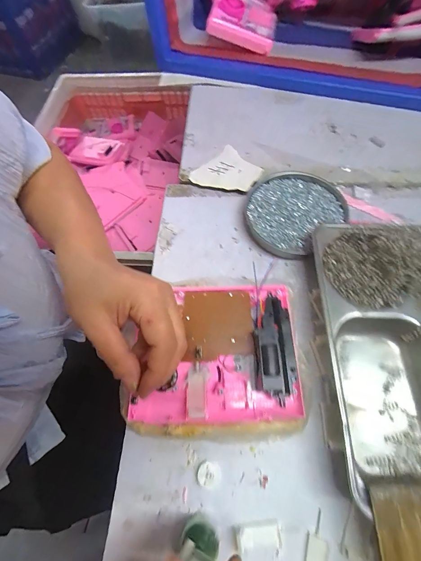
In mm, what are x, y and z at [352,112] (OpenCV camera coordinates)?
(254, -299, 448)

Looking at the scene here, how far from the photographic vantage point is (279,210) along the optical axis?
1.201 feet

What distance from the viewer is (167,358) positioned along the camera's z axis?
18.3 cm

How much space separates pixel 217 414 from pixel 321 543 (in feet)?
0.454

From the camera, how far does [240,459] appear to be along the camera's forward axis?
250 millimetres

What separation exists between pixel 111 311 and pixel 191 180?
0.279 meters

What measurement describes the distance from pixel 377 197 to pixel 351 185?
0.040 meters

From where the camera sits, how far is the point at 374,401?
264 mm

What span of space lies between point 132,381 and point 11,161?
23.4 centimetres

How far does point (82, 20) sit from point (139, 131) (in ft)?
4.803

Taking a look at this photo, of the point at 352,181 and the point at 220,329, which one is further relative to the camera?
the point at 352,181

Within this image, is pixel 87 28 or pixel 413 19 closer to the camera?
pixel 413 19

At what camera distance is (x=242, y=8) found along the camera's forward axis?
479mm

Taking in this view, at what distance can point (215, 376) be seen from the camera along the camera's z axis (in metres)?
0.256

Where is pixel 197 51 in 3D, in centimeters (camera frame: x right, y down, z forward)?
(-2.7, -47.0, 51.6)

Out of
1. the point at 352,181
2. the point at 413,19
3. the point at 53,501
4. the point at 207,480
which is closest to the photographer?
the point at 207,480

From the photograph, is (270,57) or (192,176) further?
(270,57)

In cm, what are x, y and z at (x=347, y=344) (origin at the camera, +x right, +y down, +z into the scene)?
(15.5, 7.2, 28.3)

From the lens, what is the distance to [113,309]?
0.188m

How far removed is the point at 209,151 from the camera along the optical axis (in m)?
0.428

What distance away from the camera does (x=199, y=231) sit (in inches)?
14.40

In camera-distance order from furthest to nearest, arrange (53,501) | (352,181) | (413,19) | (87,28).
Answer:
(87,28), (413,19), (352,181), (53,501)

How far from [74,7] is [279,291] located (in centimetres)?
264.5
